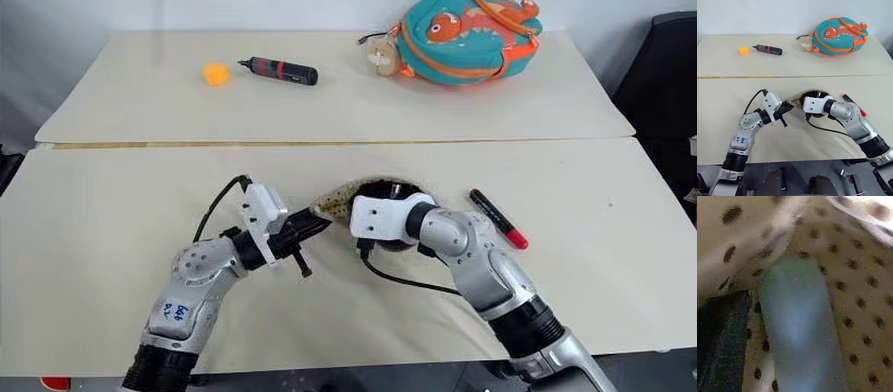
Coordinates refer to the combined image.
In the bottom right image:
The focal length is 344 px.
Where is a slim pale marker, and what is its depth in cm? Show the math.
Position in the image: (805, 365)
Endpoints: (776, 377), (844, 363)
Size in pixels = sqrt((844 - 776)^2 + (377 - 363)^2) = 69 px
Real size: about 2.4 cm
Distance from the camera = focal length * real size / size in pixels = 344 * 2.4 / 69 = 12.0 cm
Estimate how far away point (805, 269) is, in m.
0.118
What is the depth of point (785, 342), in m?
0.114
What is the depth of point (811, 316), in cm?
11.5
